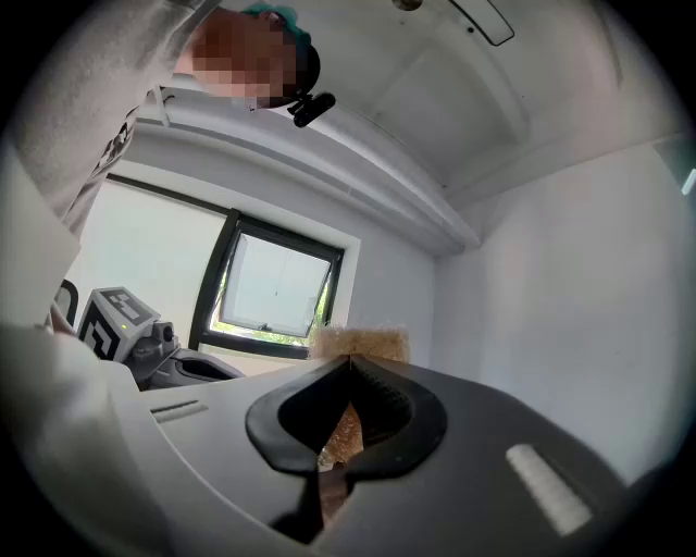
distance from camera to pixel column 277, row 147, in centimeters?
71.0

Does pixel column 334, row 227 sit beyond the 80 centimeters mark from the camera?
yep

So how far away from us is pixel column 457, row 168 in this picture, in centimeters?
168.0

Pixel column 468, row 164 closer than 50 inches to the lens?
nope

